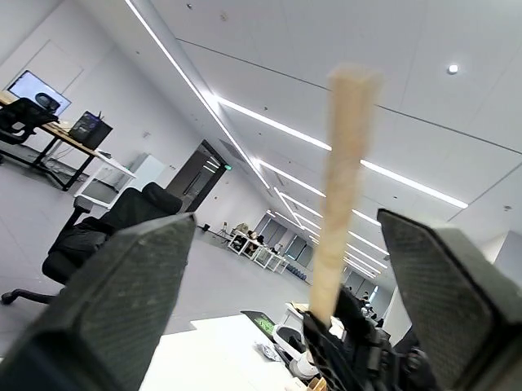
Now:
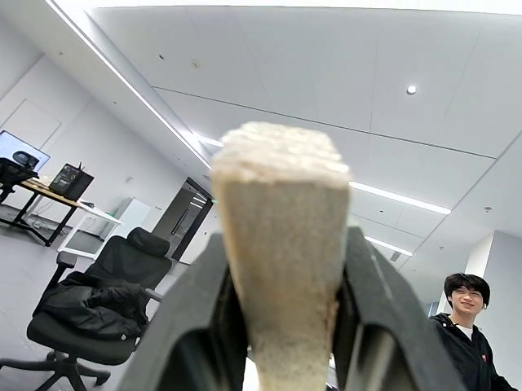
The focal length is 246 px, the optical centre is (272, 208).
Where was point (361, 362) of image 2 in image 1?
on the gripper
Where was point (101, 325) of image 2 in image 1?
hidden
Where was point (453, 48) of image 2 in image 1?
[504, 30]
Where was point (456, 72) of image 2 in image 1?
[503, 57]
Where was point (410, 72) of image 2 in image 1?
[454, 51]
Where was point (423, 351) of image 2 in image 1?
on the gripper
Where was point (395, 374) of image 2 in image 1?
on the gripper
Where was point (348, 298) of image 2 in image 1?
on the gripper
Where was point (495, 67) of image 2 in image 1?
out of view
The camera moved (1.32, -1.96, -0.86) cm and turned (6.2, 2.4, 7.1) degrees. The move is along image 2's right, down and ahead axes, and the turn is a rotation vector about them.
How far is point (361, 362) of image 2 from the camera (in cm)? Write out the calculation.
In image 1: it moves with the camera, so can't triangulate
Depth ~ 5.6 cm
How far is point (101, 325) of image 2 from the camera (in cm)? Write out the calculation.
In image 1: hidden, so can't triangulate
Depth ~ 116.1 cm
